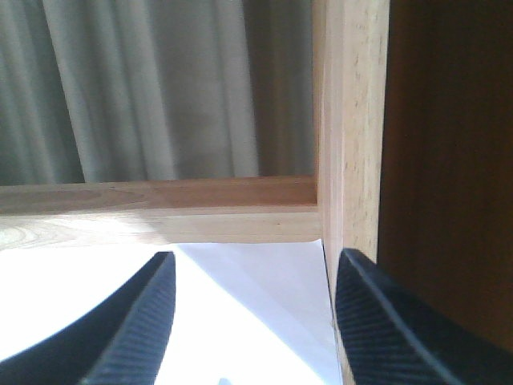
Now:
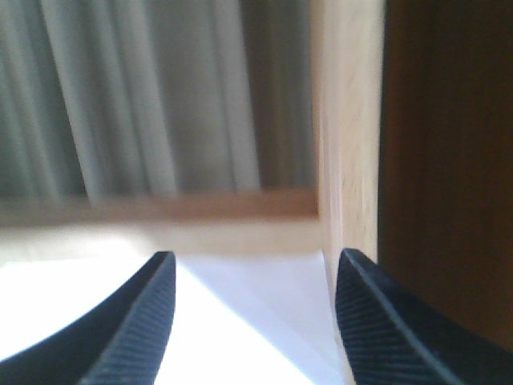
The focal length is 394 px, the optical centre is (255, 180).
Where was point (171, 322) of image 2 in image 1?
on the gripper
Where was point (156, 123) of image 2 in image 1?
[155, 111]
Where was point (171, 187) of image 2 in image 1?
[171, 175]
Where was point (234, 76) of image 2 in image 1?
[233, 63]
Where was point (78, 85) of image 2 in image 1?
[76, 72]
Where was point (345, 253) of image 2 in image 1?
on the gripper
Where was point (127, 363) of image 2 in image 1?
on the gripper
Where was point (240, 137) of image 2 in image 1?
[240, 125]
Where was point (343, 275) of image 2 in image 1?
on the gripper
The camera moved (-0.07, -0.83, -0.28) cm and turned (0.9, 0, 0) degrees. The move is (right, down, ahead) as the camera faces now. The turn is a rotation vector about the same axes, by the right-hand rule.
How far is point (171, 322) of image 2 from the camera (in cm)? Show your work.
Same point in image 1: it moves with the camera, so can't triangulate
Depth by eye ≈ 11.7 cm
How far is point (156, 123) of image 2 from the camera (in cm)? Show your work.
Same point in image 1: (155, 111)
Lens distortion: small
With the camera's turn undone = (155, 111) rotated by (-0.9, 0, 0) degrees = (155, 117)
Shift in y = 117 - 123 = -6 px, too small to triangulate
Depth by eye ≈ 61.4 cm
